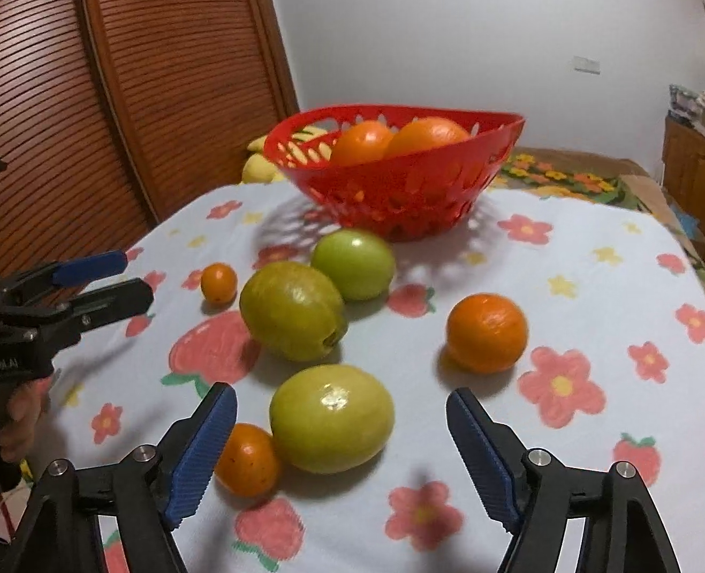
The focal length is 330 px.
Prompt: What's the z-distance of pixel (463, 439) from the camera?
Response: roughly 10 cm

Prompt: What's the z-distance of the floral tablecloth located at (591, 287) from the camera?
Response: roughly 20 cm

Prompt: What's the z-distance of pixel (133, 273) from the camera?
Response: roughly 34 cm

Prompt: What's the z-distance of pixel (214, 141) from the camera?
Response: roughly 92 cm

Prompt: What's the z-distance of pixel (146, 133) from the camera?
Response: roughly 69 cm

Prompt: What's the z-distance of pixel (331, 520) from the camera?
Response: roughly 12 cm

